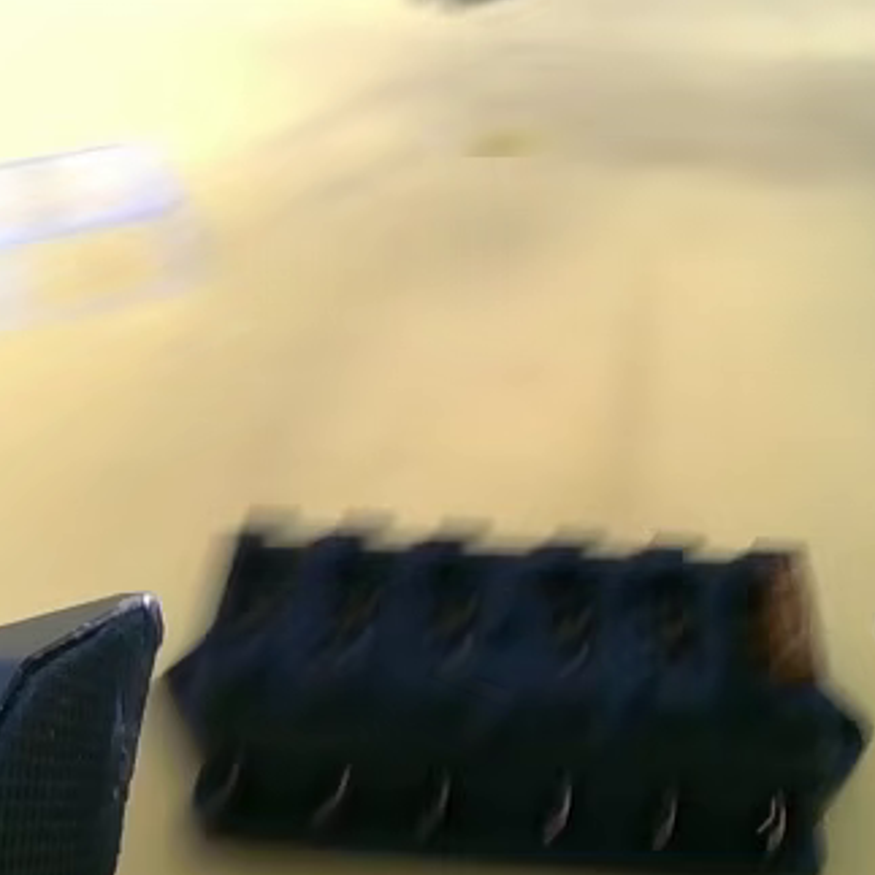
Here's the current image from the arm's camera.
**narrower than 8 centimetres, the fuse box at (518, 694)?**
Yes

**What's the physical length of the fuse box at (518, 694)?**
10.1 centimetres

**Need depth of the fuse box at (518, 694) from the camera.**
15.0 centimetres

